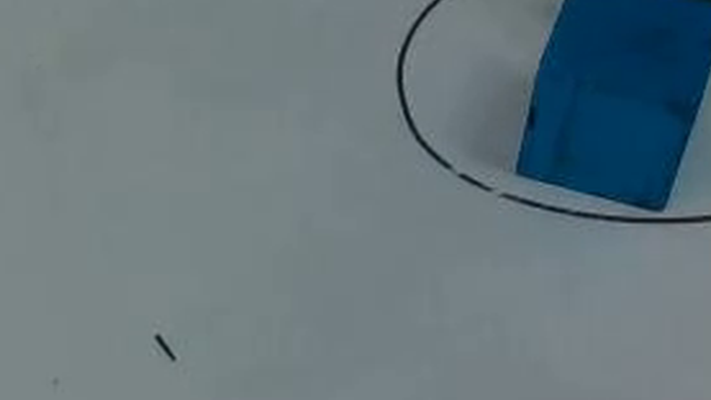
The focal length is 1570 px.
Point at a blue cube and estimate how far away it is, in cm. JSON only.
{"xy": [632, 50], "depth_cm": 48.6}
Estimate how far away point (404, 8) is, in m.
0.583
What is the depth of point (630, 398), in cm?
46.5
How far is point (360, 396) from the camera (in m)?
0.469
